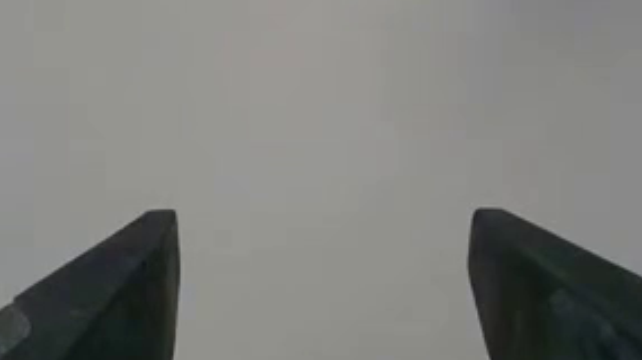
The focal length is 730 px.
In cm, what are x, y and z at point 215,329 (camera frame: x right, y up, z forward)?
(-3.8, -5.3, 26.2)

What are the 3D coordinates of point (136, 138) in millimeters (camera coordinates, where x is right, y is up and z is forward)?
(-84, 19, 323)

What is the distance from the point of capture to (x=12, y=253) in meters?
0.266

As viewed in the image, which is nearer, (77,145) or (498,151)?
(77,145)

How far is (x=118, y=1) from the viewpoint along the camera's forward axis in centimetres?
39.9

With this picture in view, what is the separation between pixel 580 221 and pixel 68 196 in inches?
8.86

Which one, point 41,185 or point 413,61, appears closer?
point 41,185

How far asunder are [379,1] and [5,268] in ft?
0.930

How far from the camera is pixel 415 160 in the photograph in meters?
0.350

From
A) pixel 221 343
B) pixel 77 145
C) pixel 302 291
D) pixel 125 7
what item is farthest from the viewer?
pixel 125 7

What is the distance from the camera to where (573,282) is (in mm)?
83

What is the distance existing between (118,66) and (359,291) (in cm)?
16.8

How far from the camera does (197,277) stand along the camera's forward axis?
0.906 ft

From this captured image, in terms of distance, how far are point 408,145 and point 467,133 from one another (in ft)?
0.114

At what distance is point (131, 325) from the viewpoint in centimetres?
8.0

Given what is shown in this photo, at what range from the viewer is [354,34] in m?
0.419

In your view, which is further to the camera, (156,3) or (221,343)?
(156,3)

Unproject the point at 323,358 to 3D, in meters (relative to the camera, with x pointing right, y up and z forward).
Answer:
(0.000, -0.062, 0.263)

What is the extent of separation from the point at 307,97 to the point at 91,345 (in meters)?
0.306

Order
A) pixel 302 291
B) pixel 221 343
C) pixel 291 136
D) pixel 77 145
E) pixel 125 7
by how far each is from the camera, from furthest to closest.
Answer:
pixel 125 7, pixel 291 136, pixel 77 145, pixel 302 291, pixel 221 343

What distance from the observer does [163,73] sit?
361 millimetres

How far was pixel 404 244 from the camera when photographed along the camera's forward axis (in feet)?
1.017
